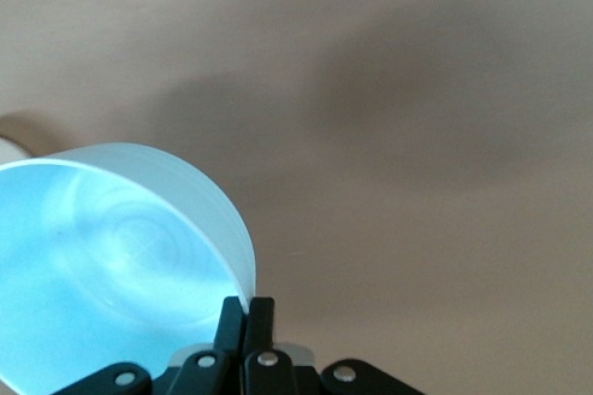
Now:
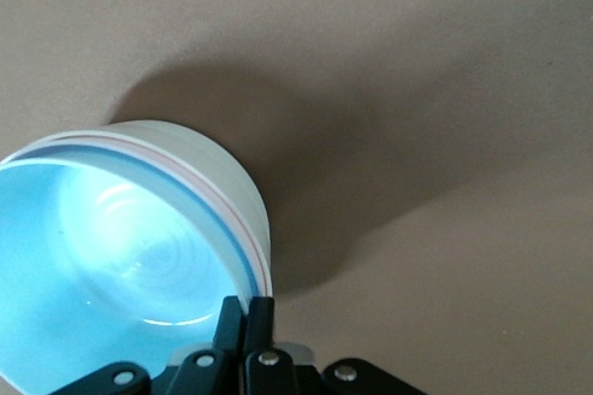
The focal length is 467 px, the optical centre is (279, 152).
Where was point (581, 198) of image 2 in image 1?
hidden
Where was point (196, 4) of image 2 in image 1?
[29, 90]
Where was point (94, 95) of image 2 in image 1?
out of view
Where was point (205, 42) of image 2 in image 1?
[32, 107]
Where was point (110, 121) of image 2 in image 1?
out of view
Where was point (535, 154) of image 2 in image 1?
hidden
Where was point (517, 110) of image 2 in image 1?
hidden
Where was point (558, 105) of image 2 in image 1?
hidden
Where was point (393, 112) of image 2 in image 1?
hidden
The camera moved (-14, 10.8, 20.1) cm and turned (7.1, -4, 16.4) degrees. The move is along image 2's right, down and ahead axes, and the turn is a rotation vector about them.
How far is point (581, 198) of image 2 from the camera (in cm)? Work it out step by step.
In image 1: hidden, so can't triangulate
Depth ≈ 17.7 cm
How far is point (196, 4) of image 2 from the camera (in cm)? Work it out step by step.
In image 1: (29, 90)
Lens distortion: small
Corrected for the turn = (29, 90) rotated by (-7.1, 4, -16.4) degrees = (70, 214)
Parallax in y = 214 - 4 = 210 px
Pixels from centre = 214 - 152 = 62 px
Depth = (focal length * move down - pixels from centre * move ahead) / parallax = (467 * 10.8 - 62 * 20.1) / 210 = (5043.6 - 1246.2) / 210 = 3797.4 / 210 = 18.1 cm
